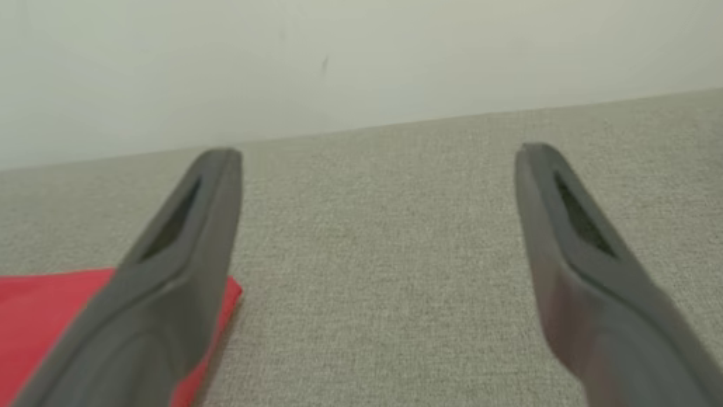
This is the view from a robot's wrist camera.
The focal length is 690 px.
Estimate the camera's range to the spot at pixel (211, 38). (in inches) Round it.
about 25 in
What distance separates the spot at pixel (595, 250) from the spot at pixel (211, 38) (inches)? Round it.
about 24 in
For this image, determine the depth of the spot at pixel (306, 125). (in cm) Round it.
about 67 cm
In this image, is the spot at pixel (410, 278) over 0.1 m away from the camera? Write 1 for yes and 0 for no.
1
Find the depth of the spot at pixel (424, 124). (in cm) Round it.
about 48 cm
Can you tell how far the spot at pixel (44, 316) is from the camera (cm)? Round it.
about 29 cm
